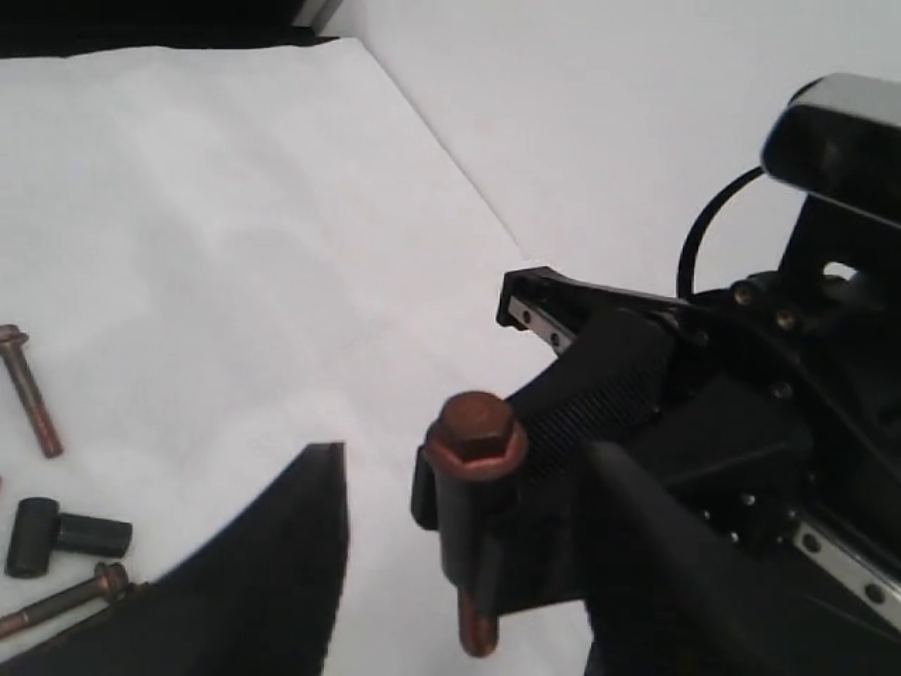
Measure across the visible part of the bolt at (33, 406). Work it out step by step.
Actual size ~ 7.1 cm
Edge pixels: (7, 325), (49, 456)
Apparent size = sqrt((49 - 7)**2 + (456 - 325)**2) = 138 px
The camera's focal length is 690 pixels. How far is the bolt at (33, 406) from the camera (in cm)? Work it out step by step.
Distance from the camera = focal length * actual size / apparent size = 690 * 7.1 / 138 = 35.5 cm
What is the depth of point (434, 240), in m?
0.669
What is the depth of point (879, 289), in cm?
17.9
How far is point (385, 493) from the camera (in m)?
0.473
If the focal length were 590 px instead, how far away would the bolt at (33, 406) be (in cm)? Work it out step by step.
Distance from the camera = focal length * actual size / apparent size = 590 * 7.1 / 138 = 30.4 cm
